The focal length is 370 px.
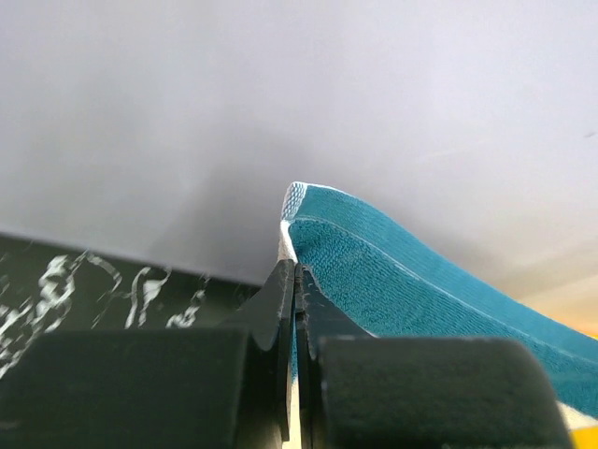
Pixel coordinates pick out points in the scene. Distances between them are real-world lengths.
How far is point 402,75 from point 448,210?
124 millimetres

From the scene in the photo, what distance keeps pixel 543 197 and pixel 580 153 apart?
4.2cm

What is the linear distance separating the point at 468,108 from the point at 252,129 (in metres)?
0.112

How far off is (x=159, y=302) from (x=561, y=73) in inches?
13.15

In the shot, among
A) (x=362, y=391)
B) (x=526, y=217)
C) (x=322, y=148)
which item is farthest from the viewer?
(x=526, y=217)

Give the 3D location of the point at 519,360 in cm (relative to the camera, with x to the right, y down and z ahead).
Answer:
(2.0, 1.2, 3.3)

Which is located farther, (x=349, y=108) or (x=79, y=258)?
(x=79, y=258)

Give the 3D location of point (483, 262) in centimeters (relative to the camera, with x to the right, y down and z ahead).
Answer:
(16.7, 3.1, 32.9)

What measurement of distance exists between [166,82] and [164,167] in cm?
6.8

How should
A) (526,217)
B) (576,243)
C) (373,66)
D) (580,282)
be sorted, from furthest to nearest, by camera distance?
(580,282) > (576,243) > (526,217) > (373,66)

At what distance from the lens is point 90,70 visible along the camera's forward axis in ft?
0.558

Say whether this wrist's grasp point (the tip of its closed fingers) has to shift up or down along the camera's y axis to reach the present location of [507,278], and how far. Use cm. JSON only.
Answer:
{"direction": "down", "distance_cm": 3.1}

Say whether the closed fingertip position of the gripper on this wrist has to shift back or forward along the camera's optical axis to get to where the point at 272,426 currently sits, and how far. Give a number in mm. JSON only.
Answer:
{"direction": "back", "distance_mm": 84}

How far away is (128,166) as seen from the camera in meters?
0.231

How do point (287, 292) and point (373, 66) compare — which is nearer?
point (287, 292)

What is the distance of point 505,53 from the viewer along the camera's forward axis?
0.509ft

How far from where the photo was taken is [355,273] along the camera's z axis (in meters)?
0.167

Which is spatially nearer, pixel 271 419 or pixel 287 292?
pixel 271 419

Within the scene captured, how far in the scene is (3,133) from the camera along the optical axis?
0.683 ft

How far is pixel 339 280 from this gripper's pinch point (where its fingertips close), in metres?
0.025

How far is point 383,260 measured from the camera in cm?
17.2

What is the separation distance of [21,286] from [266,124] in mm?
256

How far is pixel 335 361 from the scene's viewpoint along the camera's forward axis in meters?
0.033

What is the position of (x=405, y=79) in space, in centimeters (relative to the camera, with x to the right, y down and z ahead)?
(4.9, -6.9, 16.8)

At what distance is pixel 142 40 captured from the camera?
0.156m

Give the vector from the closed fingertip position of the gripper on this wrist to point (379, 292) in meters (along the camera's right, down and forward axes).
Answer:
(0.040, 0.011, 0.024)

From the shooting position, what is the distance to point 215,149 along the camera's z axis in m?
0.214
